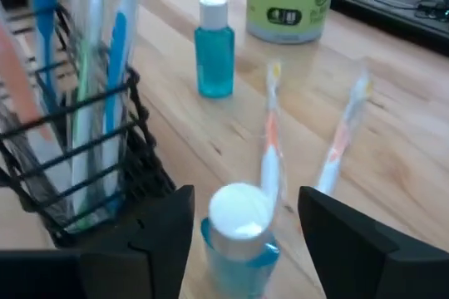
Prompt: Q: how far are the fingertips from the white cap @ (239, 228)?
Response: 1.6 centimetres

